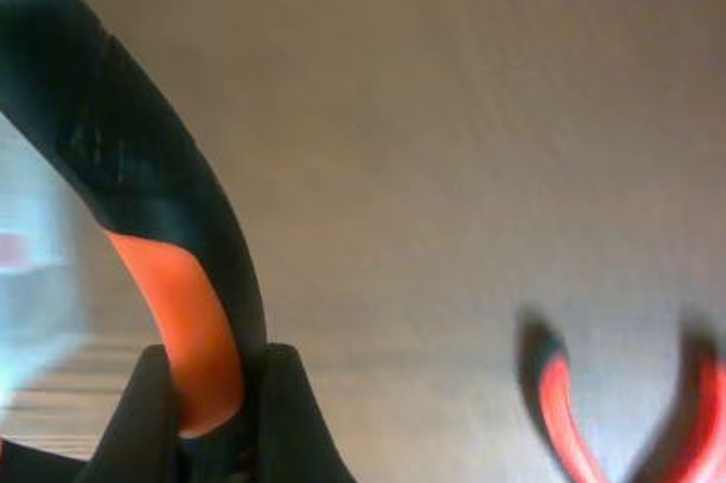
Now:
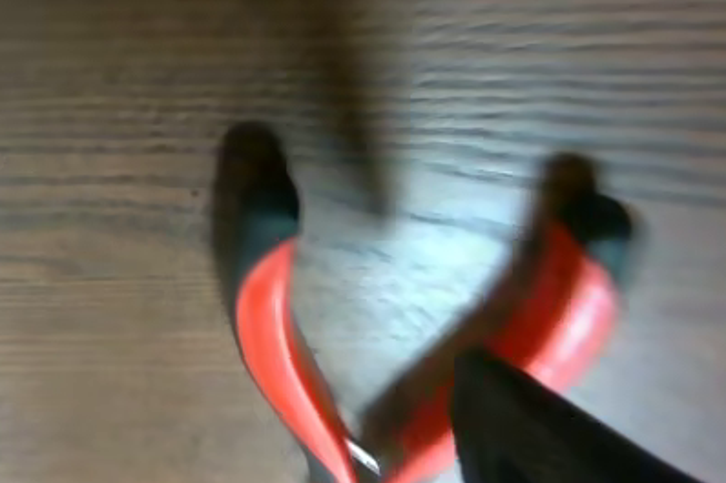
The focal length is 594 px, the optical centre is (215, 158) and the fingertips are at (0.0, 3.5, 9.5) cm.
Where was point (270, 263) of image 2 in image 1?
[557, 375]
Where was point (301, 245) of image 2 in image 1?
[571, 375]
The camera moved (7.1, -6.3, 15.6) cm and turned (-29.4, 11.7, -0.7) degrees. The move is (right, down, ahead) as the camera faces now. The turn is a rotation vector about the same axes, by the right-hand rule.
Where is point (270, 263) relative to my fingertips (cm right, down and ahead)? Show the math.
In image 1: (557, 375)
Lens distortion: small
Without the rotation = (557, 375) rotated by (29.4, -11.7, 0.7) degrees = (397, 58)
Parallax in y = 58 - 263 = -205 px
Pixels from centre = 58 - 158 = -100 px
Depth = (focal length * move down - pixels from centre * move ahead) / parallax = (594 * (-6.3) - (-100) * 15.6) / (-205) = (-3742.2 - (-1560)) / (-205) = -2182.2 / (-205) = 10.6 cm
Right of the camera = (x - centre x) * depth / focal length = (270 - 215) * 10.6 / 594 = 1.0 cm
Down from the camera = (y - centre y) * depth / focal length = (263 - 158) * 10.6 / 594 = 1.9 cm
From the fingertips = (right, down, depth) - fingertips = (1.0, 1.9, 10.6) - (0.0, 3.5, 9.5) = (1.0, -1.6, 1.1) cm
If I closed now, would that point be between the fingertips? no
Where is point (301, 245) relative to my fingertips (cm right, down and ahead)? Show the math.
In image 1: (571, 375)
Lens distortion: small
Without the rotation = (571, 375) rotated by (29.4, -11.7, 0.7) degrees = (408, 58)
Parallax in y = 58 - 245 = -187 px
Pixels from centre = 58 - 158 = -100 px
Depth = (focal length * move down - pixels from centre * move ahead) / parallax = (594 * (-6.3) - (-100) * 15.6) / (-187) = (-3742.2 - (-1560)) / (-187) = -2182.2 / (-187) = 11.7 cm
Right of the camera = (x - centre x) * depth / focal length = (301 - 215) * 11.7 / 594 = 1.7 cm
Down from the camera = (y - centre y) * depth / focal length = (245 - 158) * 11.7 / 594 = 1.7 cm
From the fingertips = (right, down, depth) - fingertips = (1.7, 1.7, 11.7) - (0.0, 3.5, 9.5) = (1.7, -1.8, 2.2) cm
If I closed now, would that point be between the fingertips? no
